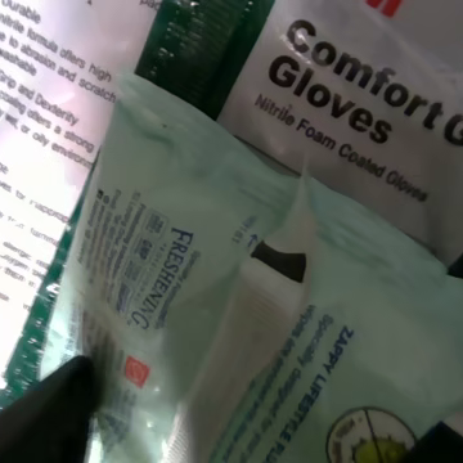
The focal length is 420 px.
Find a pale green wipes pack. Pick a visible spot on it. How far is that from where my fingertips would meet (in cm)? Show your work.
Where the fingertips would meet: at (207, 379), depth ~ 9.5 cm
Pale green wipes pack: at (287, 340), depth ~ 7.0 cm
Ahead = object depth - fingertip depth = 7.0 - 9.5 = -2.5 cm
Right of the fingertips ~ 1.4 cm
Down from the fingertips ~ -1.6 cm
Total distance = sqrt(ahead**2 + right**2 + down**2) = sqrt((-2.5)**2 + 1.4**2 + (-1.6)**2) = 3.3 cm
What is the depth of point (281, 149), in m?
0.084
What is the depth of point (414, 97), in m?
0.079
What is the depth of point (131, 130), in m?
0.085
